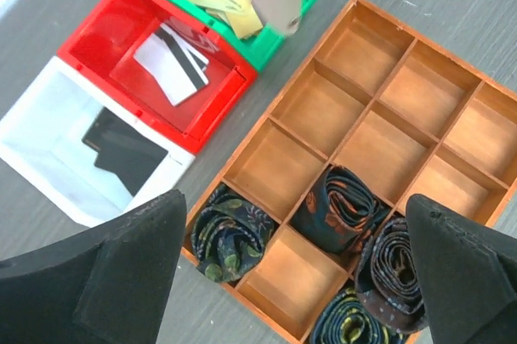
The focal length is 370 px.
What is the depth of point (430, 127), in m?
0.43
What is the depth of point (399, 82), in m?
0.44
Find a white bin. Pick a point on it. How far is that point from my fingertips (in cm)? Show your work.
Where the fingertips would meet: pixel (294, 198), depth ≈ 14.9 cm
White bin: pixel (34, 138), depth ≈ 42.8 cm
Ahead = object depth - fingertip depth = 42.8 - 14.9 = 27.9 cm
Right of the fingertips ≈ -31.1 cm
Down from the fingertips ≈ -3.6 cm
Distance = √(ahead² + right² + down²) = √(27.9² + (-31.1)² + (-3.6)²) = 41.9 cm
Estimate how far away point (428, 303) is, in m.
0.12
